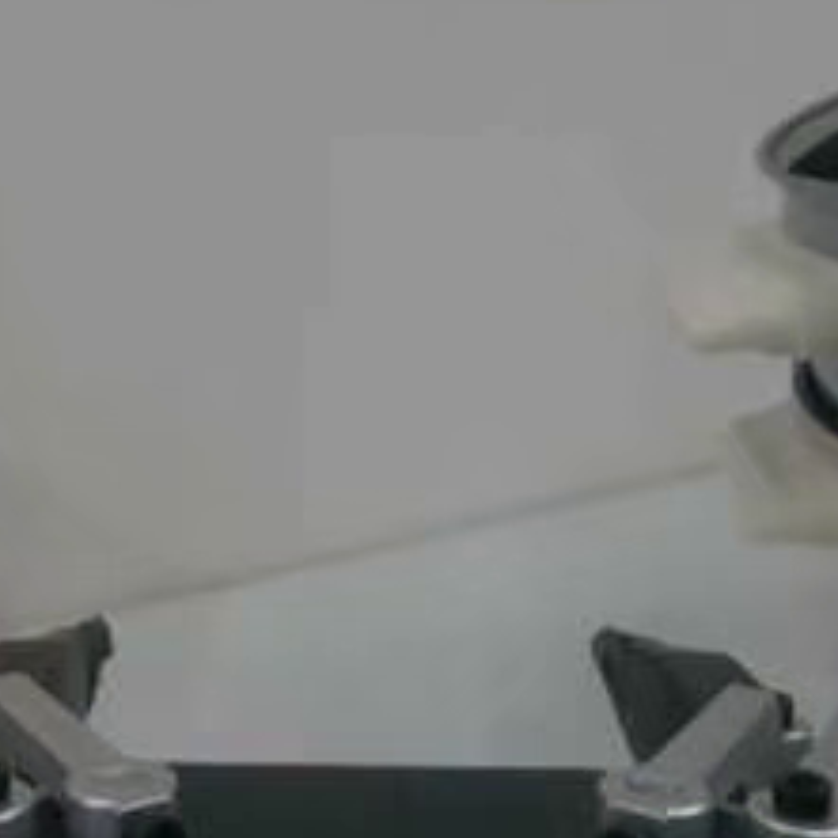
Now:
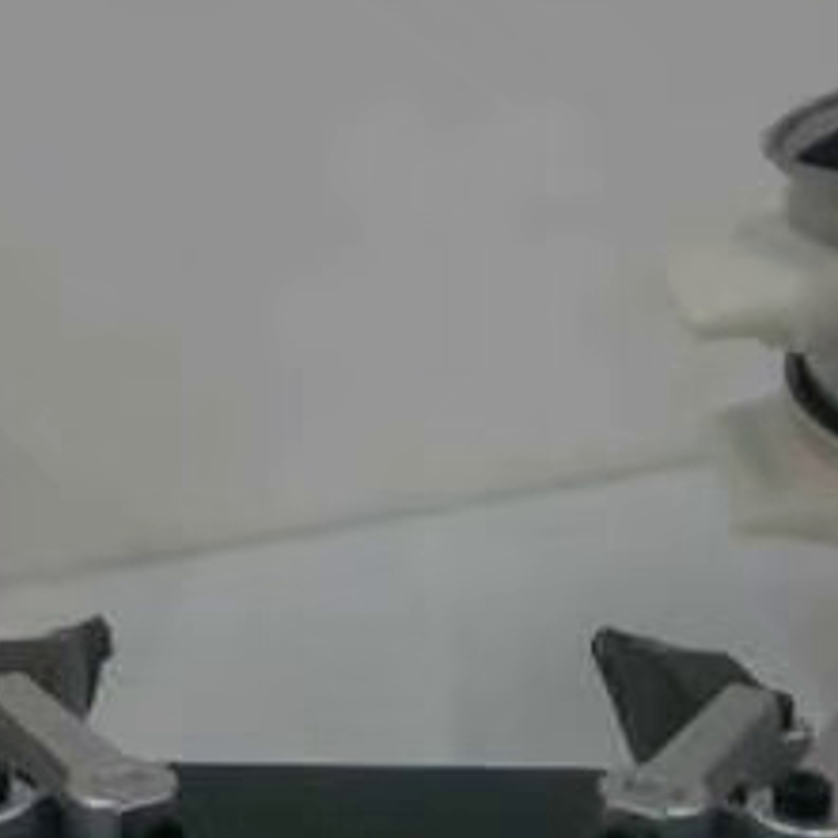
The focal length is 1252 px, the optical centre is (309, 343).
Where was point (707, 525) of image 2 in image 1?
[734, 532]
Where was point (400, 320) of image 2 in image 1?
[418, 344]
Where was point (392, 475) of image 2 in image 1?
[419, 498]
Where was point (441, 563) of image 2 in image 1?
[472, 583]
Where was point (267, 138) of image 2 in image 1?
[277, 172]
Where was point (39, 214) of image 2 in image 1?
[57, 259]
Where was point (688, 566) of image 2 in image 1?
[717, 575]
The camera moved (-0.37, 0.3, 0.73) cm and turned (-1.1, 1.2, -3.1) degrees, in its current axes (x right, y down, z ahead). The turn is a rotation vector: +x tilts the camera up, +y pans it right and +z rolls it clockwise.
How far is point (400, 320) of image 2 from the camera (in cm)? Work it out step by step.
Same point in image 1: (418, 344)
Lens distortion: small
Without the rotation = (418, 344) rotated by (1.1, -1.2, 3.1) degrees = (392, 325)
Parallax in x = 392 - 400 = -8 px, too small to triangulate
Depth by eye ≈ 68.5 cm
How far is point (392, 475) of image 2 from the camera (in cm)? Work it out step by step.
Same point in image 1: (419, 498)
Lens distortion: small
Without the rotation = (419, 498) rotated by (1.1, -1.2, 3.1) degrees = (385, 478)
Parallax in x = 385 - 392 = -7 px, too small to triangulate
Depth by eye ≈ 70.9 cm
